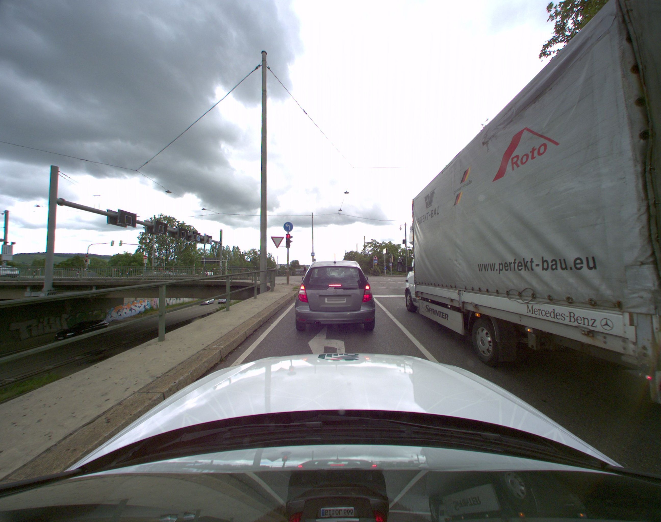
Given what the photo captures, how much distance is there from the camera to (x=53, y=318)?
29.6 meters

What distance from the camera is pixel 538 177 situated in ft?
7.86

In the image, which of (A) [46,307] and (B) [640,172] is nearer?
(B) [640,172]

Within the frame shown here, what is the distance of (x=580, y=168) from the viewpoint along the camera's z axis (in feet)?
6.45

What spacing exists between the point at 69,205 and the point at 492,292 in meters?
26.0

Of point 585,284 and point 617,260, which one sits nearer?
point 617,260

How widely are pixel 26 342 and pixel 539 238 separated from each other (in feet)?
144

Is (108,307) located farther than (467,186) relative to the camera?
Yes

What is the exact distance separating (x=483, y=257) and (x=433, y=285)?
1.84m

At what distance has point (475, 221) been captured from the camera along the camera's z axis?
350 cm

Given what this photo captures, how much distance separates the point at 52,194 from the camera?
1678 cm

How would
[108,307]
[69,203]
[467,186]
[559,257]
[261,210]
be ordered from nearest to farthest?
[559,257] < [467,186] < [261,210] < [69,203] < [108,307]

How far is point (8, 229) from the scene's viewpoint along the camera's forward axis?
3897 cm

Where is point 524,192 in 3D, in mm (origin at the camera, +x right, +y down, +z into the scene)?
(2006, -706, 2623)

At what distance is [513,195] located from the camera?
2.73 m

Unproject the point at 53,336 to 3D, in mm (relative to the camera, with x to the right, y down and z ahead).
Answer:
(-33294, 8962, 29200)

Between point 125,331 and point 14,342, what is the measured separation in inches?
351

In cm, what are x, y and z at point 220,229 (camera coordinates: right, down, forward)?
(-1938, -495, 4183)

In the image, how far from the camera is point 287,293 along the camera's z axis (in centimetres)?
1060

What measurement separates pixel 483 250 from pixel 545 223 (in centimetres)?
104

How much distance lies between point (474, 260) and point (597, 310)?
1.68m

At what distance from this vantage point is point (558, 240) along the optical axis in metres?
2.20

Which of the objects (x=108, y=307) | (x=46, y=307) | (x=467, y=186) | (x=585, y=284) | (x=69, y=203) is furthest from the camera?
(x=108, y=307)
